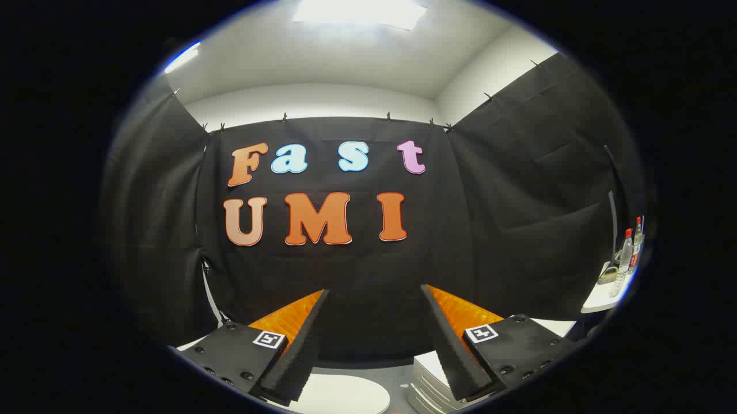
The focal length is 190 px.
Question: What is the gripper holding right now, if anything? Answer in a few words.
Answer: Nothing, it's empty

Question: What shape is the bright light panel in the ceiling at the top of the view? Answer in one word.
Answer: Rectangular

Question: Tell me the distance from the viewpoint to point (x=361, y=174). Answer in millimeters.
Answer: Roughly 1183 mm from the viewpoint.

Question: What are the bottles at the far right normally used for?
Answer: They are normally used for holding liquids such as drinks.

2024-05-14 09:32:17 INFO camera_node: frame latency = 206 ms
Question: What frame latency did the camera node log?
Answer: The camera node logged a frame latency of 206 ms.

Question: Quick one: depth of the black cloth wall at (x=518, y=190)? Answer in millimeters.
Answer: Depth: 894 mm.

